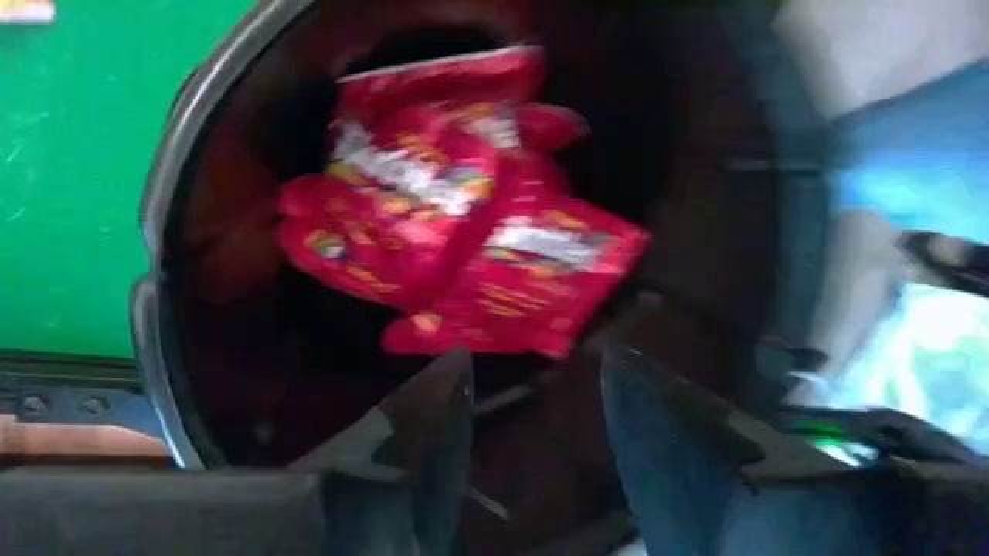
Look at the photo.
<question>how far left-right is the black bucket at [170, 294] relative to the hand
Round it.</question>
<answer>left by 3 inches</answer>
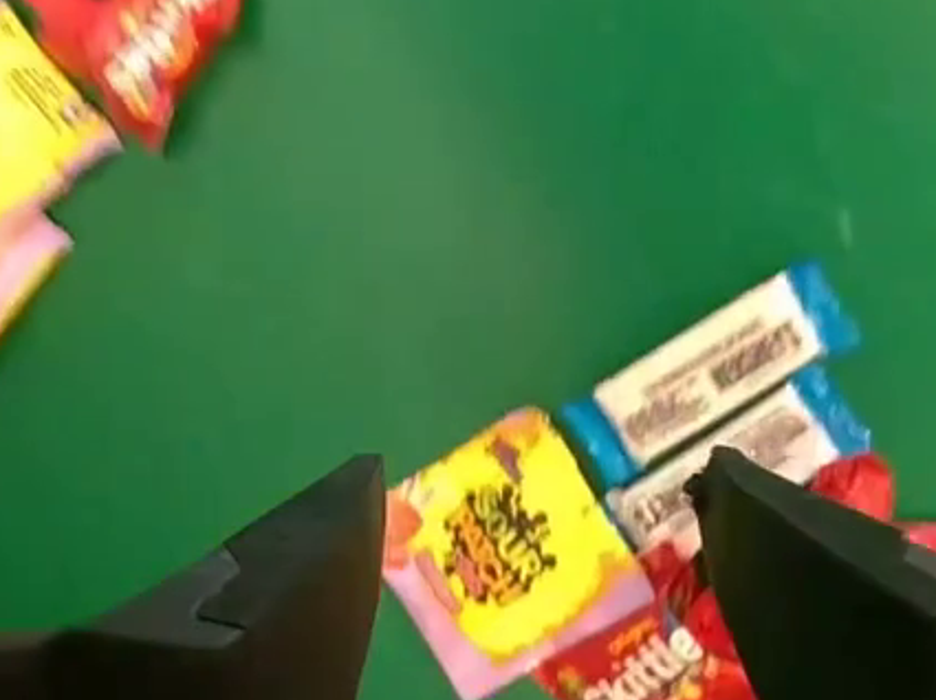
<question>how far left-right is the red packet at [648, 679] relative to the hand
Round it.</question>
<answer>right by 2 inches</answer>
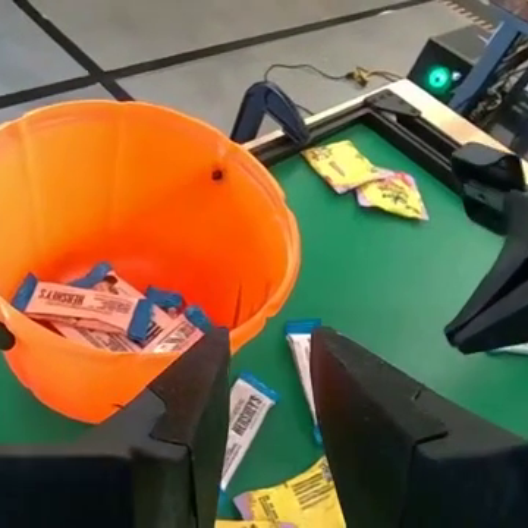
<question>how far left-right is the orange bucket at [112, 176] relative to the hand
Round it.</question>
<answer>left by 4 inches</answer>
